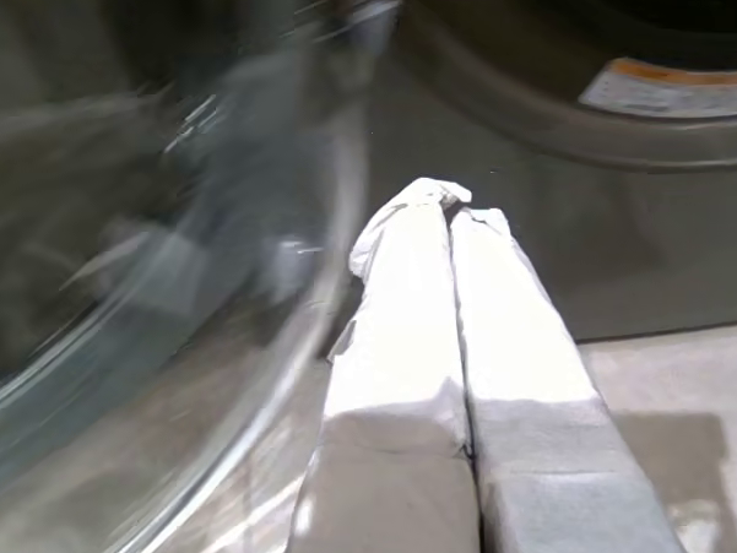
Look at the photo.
Measured from the camera, the spot at pixel column 427, row 22 is 18 inches away.
The image puts the spot at pixel column 621, row 217 at a depth of 24 inches.
The image puts the spot at pixel column 310, row 19 at a depth of 13 inches.
